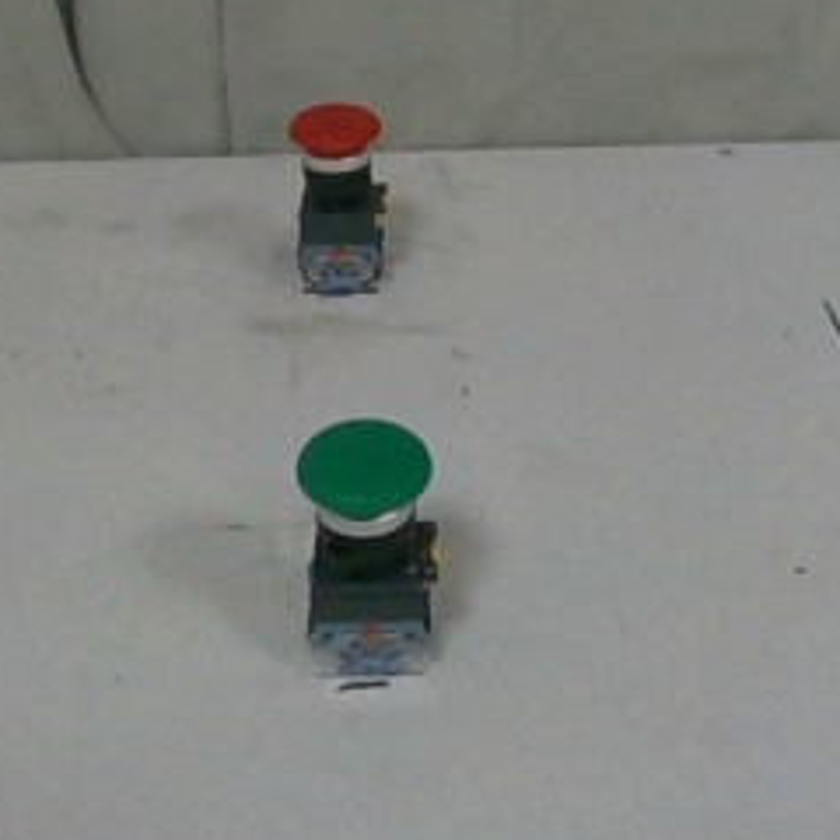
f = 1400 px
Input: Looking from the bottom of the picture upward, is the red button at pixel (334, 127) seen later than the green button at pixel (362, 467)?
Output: yes
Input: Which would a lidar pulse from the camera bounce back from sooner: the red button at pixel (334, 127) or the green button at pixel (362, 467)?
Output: the green button
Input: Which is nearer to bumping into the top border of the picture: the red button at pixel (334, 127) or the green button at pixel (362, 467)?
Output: the red button
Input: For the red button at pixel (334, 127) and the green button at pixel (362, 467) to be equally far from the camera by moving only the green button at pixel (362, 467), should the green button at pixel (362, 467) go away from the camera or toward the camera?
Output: away from the camera
